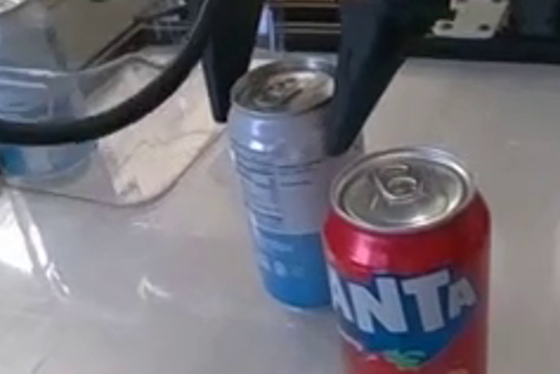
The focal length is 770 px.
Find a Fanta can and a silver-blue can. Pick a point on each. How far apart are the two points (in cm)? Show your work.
Fanta can: at (407, 297), depth ≈ 28.0 cm
Silver-blue can: at (284, 190), depth ≈ 37.4 cm
Gap in the image plane ≈ 7.1 cm
Depth gap = 37.4 − 28.0 = 9.4 cm
Distance = √(gap in the image plane² + depth gap²) = √(7.1² + 9.4²) = 11.8 cm
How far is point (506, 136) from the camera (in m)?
0.520
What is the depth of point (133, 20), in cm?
68.5
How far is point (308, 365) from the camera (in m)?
0.392
